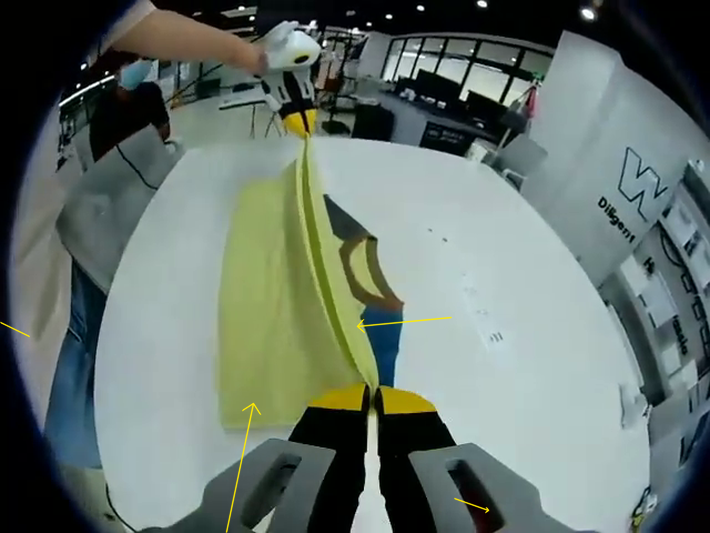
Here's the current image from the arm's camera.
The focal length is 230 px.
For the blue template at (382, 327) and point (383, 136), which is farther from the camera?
Point (383, 136) is further away.
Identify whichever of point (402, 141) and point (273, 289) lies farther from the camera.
I think point (402, 141).
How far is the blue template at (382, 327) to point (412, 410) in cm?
Roughly 19.6cm.
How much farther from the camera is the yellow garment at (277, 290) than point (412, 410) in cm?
Around 19.0cm, I think.
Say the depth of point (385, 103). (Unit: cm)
Maybe 220.4cm.
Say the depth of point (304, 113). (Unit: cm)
I'd estimate 28.8cm.
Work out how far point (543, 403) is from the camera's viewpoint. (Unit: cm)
I'd say 24.6cm.
